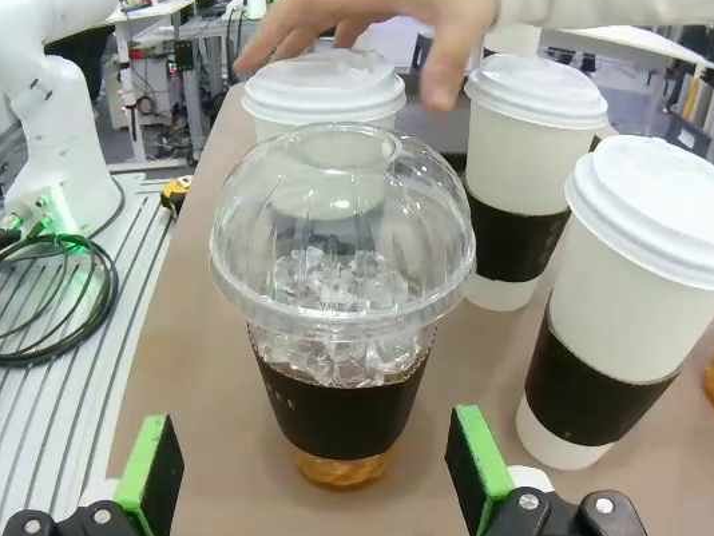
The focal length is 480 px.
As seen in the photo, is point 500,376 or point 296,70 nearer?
point 296,70

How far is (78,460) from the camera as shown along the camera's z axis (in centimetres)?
37.8

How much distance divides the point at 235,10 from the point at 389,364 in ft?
7.455

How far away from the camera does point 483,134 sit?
27.2 cm

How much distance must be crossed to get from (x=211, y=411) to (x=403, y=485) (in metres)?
0.121

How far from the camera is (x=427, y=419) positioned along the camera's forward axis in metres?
0.274

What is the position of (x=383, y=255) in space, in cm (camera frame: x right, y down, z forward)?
(0.7, -0.3, 13.5)

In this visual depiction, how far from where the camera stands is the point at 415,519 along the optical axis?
0.224 m

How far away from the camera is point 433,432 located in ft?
0.873

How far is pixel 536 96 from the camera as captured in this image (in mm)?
239

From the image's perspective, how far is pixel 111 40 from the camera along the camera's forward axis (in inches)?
94.67

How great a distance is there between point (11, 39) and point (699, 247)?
675 mm

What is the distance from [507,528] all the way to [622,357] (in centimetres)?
13.0

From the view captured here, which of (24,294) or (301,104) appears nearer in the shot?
(301,104)

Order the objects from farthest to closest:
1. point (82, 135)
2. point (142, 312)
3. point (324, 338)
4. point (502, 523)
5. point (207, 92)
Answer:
point (207, 92) → point (82, 135) → point (142, 312) → point (324, 338) → point (502, 523)

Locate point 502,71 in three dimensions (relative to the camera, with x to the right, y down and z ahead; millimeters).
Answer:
(86, -117, 262)

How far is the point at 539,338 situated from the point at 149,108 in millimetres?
3039

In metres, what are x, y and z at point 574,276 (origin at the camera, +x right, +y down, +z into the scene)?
(0.089, 0.003, 0.185)

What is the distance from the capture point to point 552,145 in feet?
0.814

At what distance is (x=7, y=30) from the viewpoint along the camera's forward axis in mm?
425

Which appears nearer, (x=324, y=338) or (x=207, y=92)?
(x=324, y=338)

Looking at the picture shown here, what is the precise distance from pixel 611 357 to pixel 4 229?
2.330 feet

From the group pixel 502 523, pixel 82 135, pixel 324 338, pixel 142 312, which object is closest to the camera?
pixel 502 523
